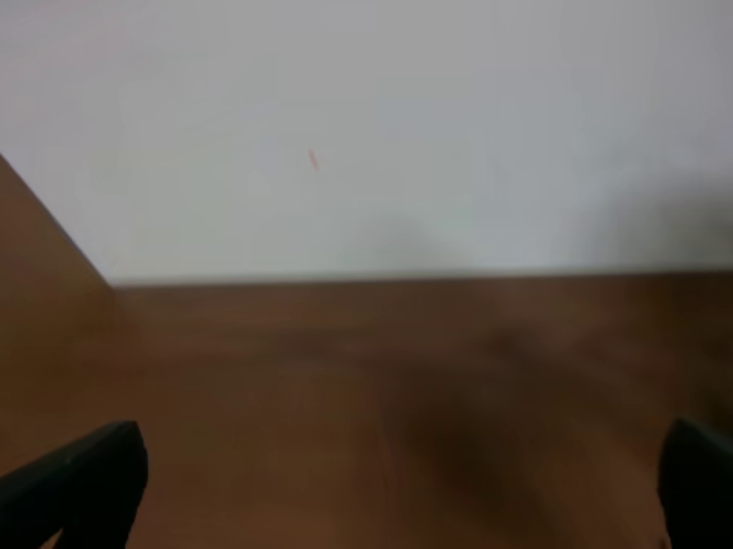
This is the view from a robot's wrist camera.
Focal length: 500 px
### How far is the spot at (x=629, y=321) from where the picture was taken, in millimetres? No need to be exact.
488 mm

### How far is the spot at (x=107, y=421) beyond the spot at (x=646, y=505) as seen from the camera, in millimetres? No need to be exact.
151 mm

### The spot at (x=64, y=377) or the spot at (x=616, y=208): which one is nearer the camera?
The spot at (x=616, y=208)

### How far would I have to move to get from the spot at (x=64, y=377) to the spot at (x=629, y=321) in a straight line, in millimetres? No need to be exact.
622 mm

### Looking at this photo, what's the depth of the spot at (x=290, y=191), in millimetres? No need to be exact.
524 mm

